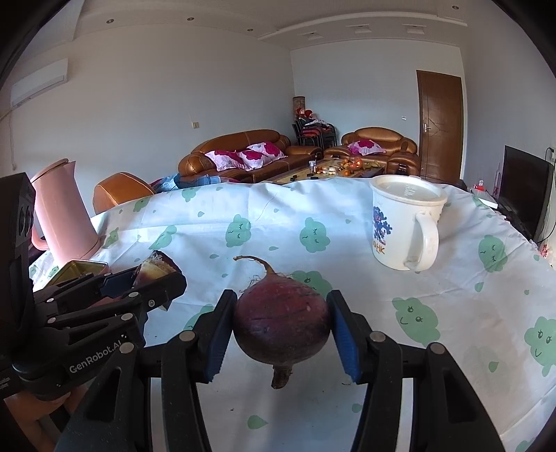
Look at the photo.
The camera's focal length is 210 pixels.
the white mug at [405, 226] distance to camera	0.20 m
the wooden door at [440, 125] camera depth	2.54 m
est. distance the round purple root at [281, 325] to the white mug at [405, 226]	0.18 m
